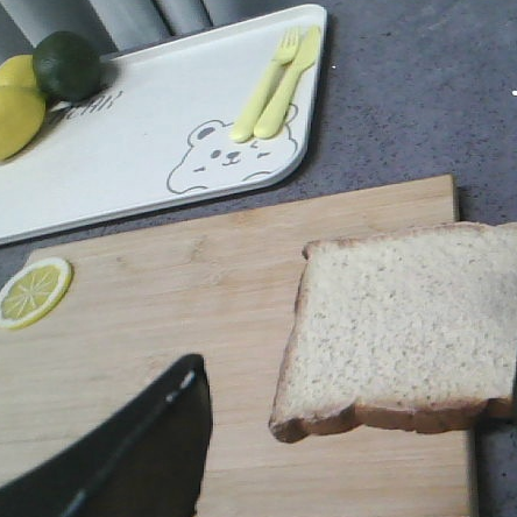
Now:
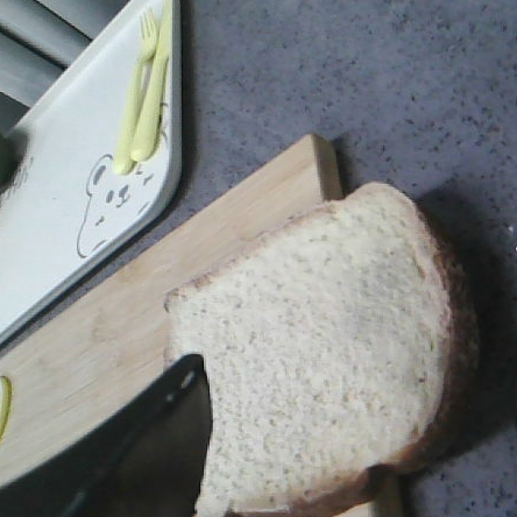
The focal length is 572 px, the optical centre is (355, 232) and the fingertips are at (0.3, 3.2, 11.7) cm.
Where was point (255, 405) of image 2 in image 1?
[389, 339]
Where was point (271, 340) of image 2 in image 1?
[411, 300]
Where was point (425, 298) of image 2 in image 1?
out of view
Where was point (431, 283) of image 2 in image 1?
out of view
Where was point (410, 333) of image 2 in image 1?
out of view
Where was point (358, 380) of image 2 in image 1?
[488, 343]
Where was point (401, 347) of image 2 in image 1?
out of view
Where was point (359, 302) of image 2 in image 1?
[496, 295]
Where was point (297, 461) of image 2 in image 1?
[425, 383]
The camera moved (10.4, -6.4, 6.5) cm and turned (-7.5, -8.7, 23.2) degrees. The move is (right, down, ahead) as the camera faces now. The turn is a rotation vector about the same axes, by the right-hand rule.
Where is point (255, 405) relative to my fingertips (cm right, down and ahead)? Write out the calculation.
In image 1: (389, 339)
Lens distortion: small
Without the rotation = (389, 339) rotated by (7.5, 8.7, -23.2) degrees = (500, 227)
Parallax in x = 500 − 255 = 245 px
Pixels from centre = 500 − 355 = 145 px
Depth = (focal length × move right − pixels from centre × move ahead) ÷ parallax = (572 × 10.4 − 145 × 6.5) ÷ 245 = (5948.8 − 942.5) ÷ 245 = 5006.3 ÷ 245 = 20.4 cm
Right of the camera = (x − centre x) × depth ÷ focal length = (255 − 355) × 20.4 ÷ 572 = -3.6 cm
Down from the camera = (y − centre y) × depth ÷ focal length = (405 − 232) × 20.4 ÷ 572 = 6.2 cm
Offset = (right, down, depth) − fingertips = (-3.6, 6.2, 20.4) − (0.3, 3.2, 11.7) = (-3.9, 3.0, 8.7) cm
Is that point where the fingertips would close? no
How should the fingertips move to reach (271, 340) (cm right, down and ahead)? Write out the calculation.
In image 1: (411, 300)
Lens distortion: small
Without the rotation = (411, 300) rotated by (7.5, 8.7, -23.2) degrees = (506, 182)
Parallax in x = 506 − 271 = 235 px
Pixels from centre = 506 − 355 = 151 px
Depth = (focal length × move right − pixels from centre × move ahead) ÷ parallax = (572 × 10.4 − 151 × 6.5) ÷ 235 = (5948.8 − 981.5) ÷ 235 = 4967.3 ÷ 235 = 21.1 cm
Right of the camera = (x − centre x) × depth ÷ focal length = (271 − 355) × 21.1 ÷ 572 = -3.1 cm
Down from the camera = (y − centre y) × depth ÷ focal length = (340 − 232) × 21.1 ÷ 572 = 4.0 cm
Offset = (right, down, depth) − fingertips = (-3.1, 4.0, 21.1) − (0.3, 3.2, 11.7) = (-3.4, 0.8, 9.4) cm
Is that point where the fingertips would close? no
